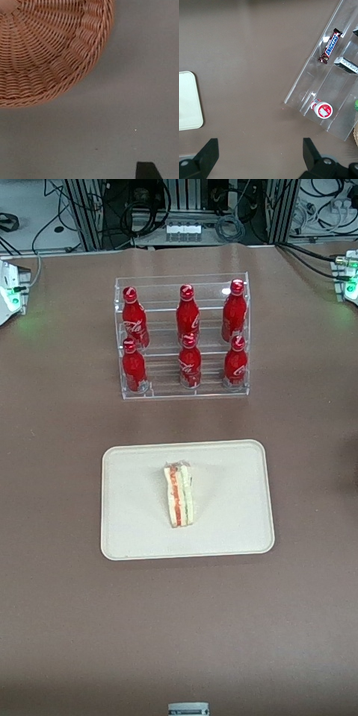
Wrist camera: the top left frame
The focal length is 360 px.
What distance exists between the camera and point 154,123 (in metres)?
0.599

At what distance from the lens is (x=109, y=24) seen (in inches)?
18.23

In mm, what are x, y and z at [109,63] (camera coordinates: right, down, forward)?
(30, -40, 550)

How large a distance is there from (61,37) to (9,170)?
0.870 feet

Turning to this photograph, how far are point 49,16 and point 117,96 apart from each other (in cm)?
17.2

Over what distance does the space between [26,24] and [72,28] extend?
2.67 inches

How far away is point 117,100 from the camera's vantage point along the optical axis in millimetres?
578

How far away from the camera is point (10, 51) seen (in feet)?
1.703

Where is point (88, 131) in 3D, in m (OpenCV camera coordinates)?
(-0.003, 0.069, 0.601)

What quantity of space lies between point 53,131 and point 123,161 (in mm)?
131

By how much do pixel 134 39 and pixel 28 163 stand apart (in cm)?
28.0

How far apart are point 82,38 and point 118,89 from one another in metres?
0.116

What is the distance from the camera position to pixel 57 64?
517 mm

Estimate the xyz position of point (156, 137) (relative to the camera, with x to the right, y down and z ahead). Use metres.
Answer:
(0.109, 0.077, 0.611)

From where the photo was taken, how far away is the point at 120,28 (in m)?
0.526

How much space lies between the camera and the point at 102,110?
584mm

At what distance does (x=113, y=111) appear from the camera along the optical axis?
586mm

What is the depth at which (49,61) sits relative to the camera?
522 millimetres
